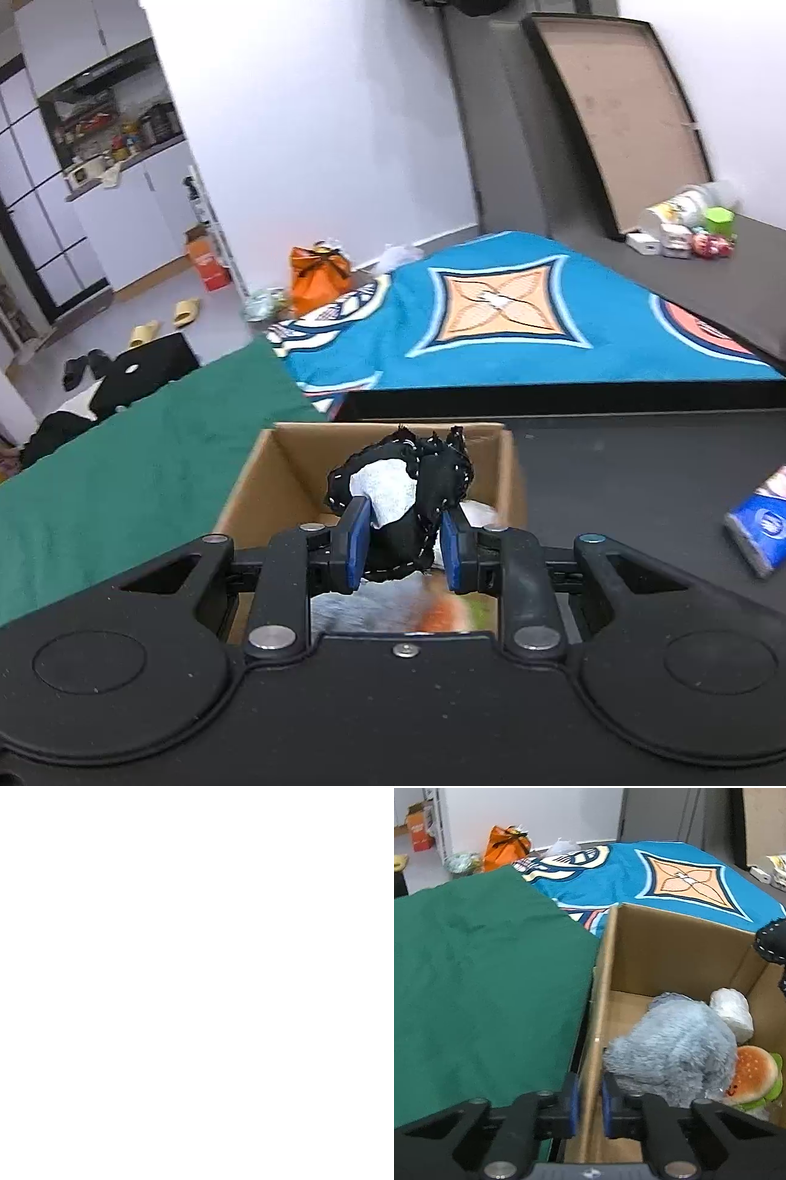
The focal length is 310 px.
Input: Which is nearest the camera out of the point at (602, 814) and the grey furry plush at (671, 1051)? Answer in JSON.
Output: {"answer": "grey furry plush at (671, 1051)"}
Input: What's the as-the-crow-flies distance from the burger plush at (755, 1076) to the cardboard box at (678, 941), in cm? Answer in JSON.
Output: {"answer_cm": 12.3}
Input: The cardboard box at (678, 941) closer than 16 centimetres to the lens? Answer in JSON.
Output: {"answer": false}
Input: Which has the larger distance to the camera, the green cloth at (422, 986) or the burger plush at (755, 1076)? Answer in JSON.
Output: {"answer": "green cloth"}
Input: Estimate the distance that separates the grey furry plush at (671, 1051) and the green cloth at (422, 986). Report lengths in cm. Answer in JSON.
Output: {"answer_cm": 26.7}
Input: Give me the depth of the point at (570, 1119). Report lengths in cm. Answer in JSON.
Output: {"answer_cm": 9.2}
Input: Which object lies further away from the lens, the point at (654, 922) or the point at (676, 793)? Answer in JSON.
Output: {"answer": "point at (676, 793)"}
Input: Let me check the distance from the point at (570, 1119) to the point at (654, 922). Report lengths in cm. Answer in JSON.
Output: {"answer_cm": 18.3}
